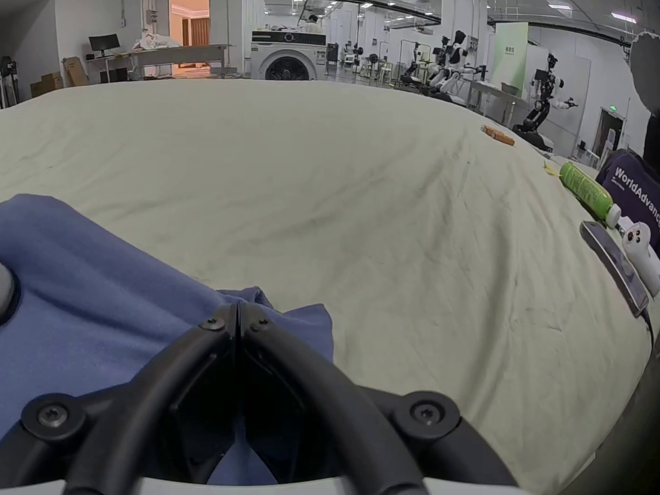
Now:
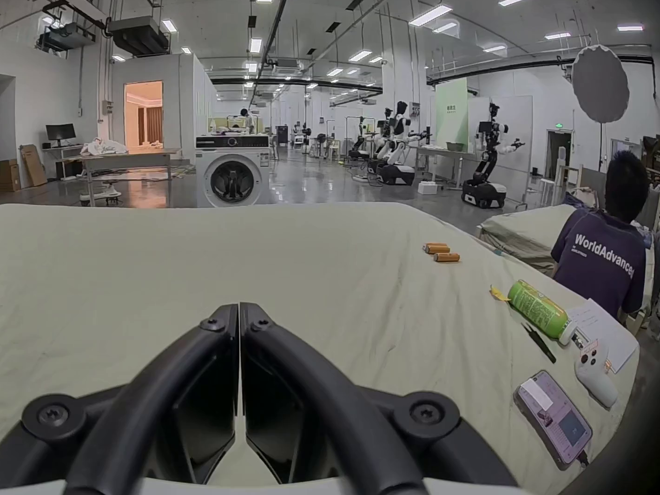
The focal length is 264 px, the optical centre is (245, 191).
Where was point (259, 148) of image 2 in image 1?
[315, 45]
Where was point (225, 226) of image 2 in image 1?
[294, 87]
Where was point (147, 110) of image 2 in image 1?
[191, 22]
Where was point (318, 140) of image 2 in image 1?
[370, 60]
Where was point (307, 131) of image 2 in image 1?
[358, 51]
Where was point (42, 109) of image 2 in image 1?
[85, 22]
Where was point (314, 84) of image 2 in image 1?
[369, 4]
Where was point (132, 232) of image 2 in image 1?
[202, 87]
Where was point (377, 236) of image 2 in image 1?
[439, 112]
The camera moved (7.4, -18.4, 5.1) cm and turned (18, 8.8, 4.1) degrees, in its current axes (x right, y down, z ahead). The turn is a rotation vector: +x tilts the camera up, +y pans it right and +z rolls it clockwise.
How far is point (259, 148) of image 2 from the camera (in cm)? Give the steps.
Same point in image 1: (315, 45)
Lens distortion: too large to triangulate
Estimated depth ≈ 205.7 cm
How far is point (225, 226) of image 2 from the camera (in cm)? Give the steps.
Same point in image 1: (294, 87)
Lens distortion: too large to triangulate
Estimated depth ≈ 83.0 cm
